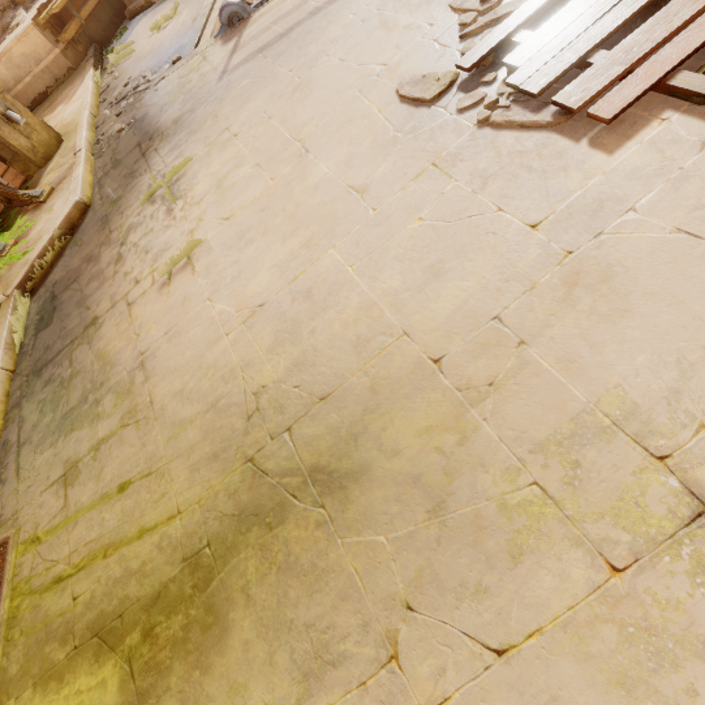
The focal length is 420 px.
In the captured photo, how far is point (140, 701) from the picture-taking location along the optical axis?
247cm

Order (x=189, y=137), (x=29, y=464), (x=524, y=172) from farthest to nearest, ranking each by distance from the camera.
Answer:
(x=189, y=137), (x=29, y=464), (x=524, y=172)

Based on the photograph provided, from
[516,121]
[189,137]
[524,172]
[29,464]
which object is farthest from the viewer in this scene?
[189,137]

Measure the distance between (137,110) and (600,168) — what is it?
7336mm

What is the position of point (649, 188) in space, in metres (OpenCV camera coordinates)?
(1.74, -0.96, 2.44)

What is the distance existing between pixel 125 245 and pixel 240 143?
1844 mm

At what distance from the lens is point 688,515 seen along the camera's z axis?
1.78 meters

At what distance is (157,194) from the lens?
5.19 metres

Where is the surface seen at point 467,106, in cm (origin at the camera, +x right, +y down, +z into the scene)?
(94, -202, 337)

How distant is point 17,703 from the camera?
2838mm

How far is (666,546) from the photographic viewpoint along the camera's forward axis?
177cm

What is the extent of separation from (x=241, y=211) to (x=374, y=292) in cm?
202

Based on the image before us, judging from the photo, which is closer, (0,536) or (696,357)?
(696,357)

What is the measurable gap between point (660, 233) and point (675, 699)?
212 centimetres

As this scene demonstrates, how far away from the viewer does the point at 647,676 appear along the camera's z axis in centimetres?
164

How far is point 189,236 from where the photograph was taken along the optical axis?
442cm

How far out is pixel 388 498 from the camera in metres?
2.34

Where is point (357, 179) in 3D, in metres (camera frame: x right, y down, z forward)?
(0.04, -1.53, 3.62)

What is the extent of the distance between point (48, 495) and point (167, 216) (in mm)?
3113

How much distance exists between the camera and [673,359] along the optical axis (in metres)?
2.03

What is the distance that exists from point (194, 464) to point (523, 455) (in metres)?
2.23

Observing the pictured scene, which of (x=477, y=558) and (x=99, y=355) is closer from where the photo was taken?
(x=477, y=558)

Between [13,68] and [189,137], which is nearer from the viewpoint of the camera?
[189,137]
